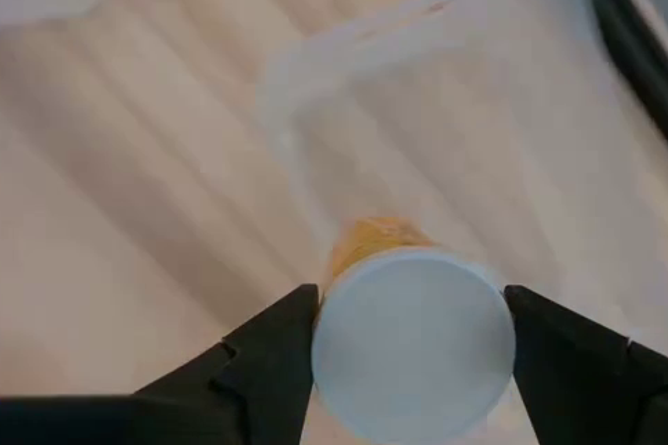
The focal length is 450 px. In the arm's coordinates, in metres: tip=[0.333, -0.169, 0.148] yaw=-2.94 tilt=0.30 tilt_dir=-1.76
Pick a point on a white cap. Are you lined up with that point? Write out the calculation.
White cap: at (411, 339)
Going straight down, the gripper lands at: (416, 301)
Gap right in the picture ≈ -0.004 m
Gap up in the picture ≈ -0.004 m
Picture right, in the arm's axes = (cos(yaw), sin(yaw)) = (cos(-2.94), sin(-2.94)) = (-0.980, -0.200)
Picture up, in the arm's axes = (-sin(yaw), cos(yaw)) = (0.200, -0.980)
Move = gap right × picture right + gap up × picture up = -0.004 × (-0.980, -0.200) + (-0.004) × (0.200, -0.980) = (0.003, 0.005) m
Goal = tip + move = (0.333, -0.169) + (0.003, 0.005) = (0.336, -0.164) m
Distance to move = √(0.003² + 0.005²) = 0.006 m
Lined up (within 0.02 m)? 0.006 < 0.02, so yes
